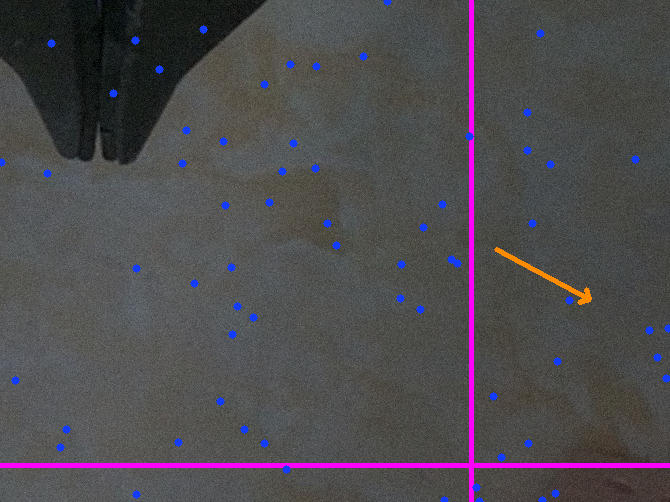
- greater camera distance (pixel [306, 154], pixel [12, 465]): pixel [12, 465]
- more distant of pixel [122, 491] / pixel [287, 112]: pixel [122, 491]
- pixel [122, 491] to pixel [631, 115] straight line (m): 0.235
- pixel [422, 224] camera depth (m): 0.335
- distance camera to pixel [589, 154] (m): 0.315
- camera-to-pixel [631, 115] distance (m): 0.308
